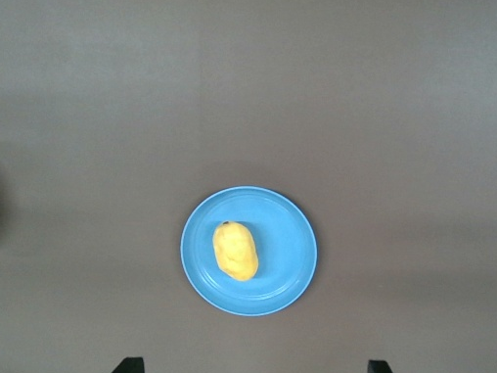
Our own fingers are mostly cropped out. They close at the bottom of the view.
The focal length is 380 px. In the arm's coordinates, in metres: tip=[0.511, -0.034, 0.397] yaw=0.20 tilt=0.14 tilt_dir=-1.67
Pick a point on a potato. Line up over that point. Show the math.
Potato: pixel (235, 251)
Going straight down, the gripper lands at: (285, 205)
Gap right in the image ≈ -0.066 m
Gap up in the image ≈ -0.054 m
Image right, in the arm's axes = (cos(yaw), sin(yaw)) = (cos(0.20), sin(0.20)) = (0.980, 0.199)
Image up, in the arm's axes = (-sin(yaw), cos(yaw)) = (-0.199, 0.980)
Move = gap right * image right + gap up * image up = -0.066 * (0.980, 0.199) + (-0.054) * (-0.199, 0.980) = (-0.054, -0.066) m
Goal = tip + move = (0.511, -0.034) + (-0.054, -0.066) = (0.457, -0.100) m
Distance to move = sqrt((-0.054)^2 + (-0.066)^2) = 0.085 m
Lined up before moving (within 0.02 m)? 0.085 >= 0.02, so no
